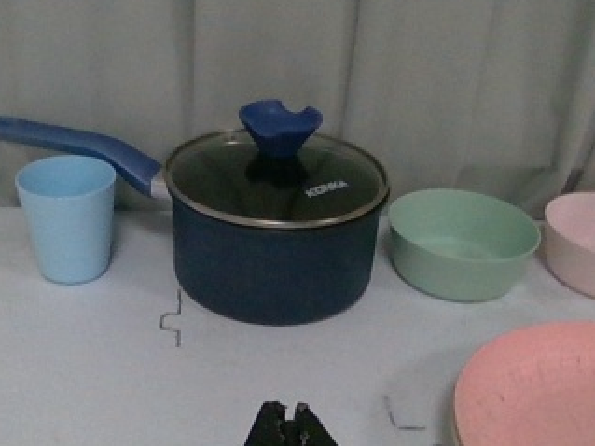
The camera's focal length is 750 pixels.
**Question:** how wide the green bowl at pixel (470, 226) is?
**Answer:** 11.4 cm or so.

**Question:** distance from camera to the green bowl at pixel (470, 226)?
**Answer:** The camera is 64.3 cm from the green bowl at pixel (470, 226).

